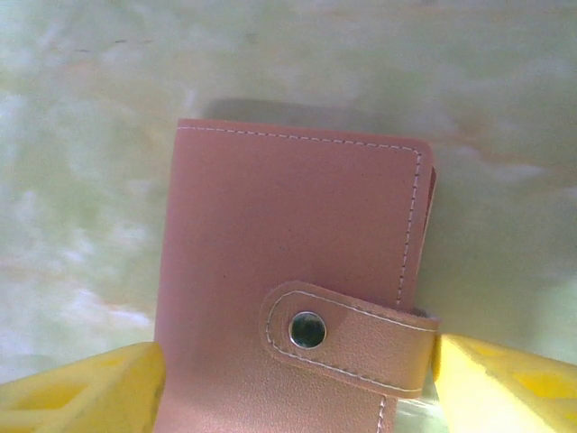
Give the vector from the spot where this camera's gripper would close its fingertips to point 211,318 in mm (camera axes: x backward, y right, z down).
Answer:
(-1, -23, -9)

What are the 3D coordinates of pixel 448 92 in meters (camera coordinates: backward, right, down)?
(-0.099, 0.045, -0.035)

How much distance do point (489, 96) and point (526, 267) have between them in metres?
0.05

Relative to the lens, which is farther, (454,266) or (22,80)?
(22,80)

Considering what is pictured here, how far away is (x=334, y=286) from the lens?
0.09 metres

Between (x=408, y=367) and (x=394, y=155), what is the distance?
1.97 inches

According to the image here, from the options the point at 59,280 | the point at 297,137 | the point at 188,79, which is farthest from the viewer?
the point at 59,280

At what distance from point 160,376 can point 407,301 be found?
0.07 meters

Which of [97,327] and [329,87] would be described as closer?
[329,87]

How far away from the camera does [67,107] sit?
133 millimetres

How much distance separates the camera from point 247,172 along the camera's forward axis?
0.09 metres

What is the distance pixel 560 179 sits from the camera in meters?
0.09

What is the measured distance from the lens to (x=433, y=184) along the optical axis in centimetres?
9.3

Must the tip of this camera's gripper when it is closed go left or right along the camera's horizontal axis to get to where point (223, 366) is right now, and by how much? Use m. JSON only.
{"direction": "left", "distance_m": 0.020}

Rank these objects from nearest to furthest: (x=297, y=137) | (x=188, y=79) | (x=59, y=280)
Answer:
(x=297, y=137) → (x=188, y=79) → (x=59, y=280)

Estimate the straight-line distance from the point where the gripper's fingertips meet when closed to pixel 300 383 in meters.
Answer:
0.007

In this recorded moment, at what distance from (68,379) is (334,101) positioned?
3.83 inches

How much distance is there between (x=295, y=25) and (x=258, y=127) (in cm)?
4.1

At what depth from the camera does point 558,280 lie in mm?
94

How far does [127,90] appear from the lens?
0.411ft

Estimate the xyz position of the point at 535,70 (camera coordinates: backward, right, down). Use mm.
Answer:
(-93, 65, -39)

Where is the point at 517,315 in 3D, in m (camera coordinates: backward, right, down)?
(-0.097, 0.064, 0.028)

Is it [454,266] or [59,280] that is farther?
[59,280]

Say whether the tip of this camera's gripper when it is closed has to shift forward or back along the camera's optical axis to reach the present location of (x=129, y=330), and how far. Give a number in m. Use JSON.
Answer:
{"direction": "forward", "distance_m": 0.039}

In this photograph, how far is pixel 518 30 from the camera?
9.3 cm

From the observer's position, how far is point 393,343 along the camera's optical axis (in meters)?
0.08
